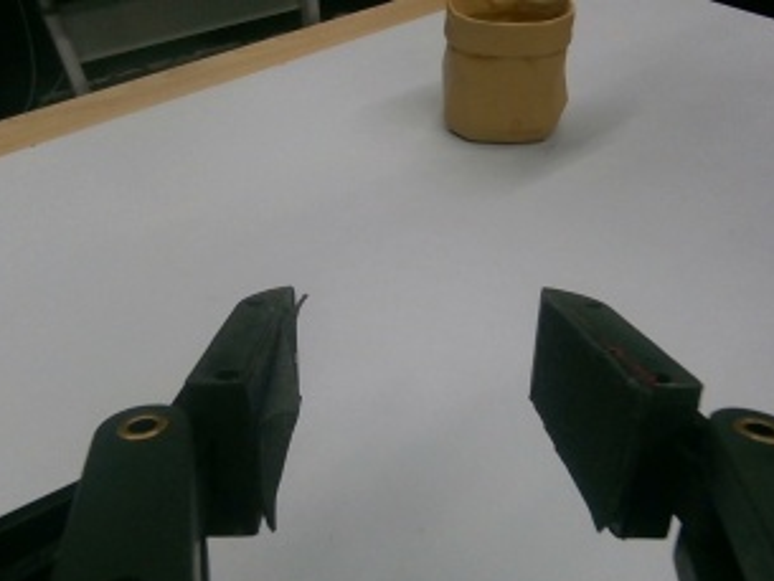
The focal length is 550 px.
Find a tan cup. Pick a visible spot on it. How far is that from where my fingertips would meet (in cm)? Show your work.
Where the fingertips would meet: at (412, 341), depth ≈ 11.4 cm
Tan cup: at (508, 36), depth ≈ 31.2 cm
Forward = object depth − fingertip depth = 31.2 − 11.4 = 19.8 cm
Right of the fingertips ≈ 7.2 cm
Down from the fingertips ≈ -16.0 cm
Straight-line distance = √(forward² + right² + down²) = √(19.8² + 7.2² + (-16.0)²) = 26.5 cm
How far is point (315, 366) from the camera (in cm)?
24.7
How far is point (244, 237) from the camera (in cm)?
30.7
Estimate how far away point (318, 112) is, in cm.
40.0
